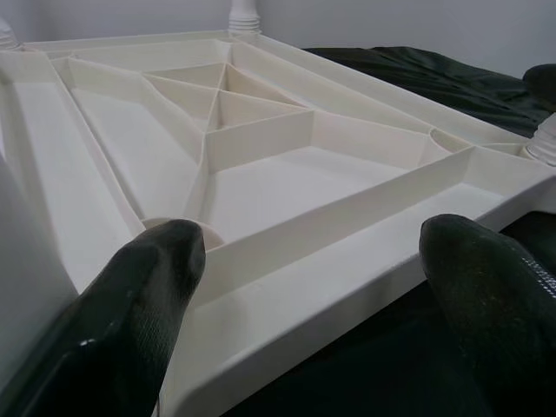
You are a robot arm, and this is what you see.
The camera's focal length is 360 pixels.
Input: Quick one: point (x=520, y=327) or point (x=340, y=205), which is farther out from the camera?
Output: point (x=340, y=205)
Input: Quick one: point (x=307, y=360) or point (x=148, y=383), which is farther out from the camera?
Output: point (x=307, y=360)
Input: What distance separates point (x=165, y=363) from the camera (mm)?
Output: 75
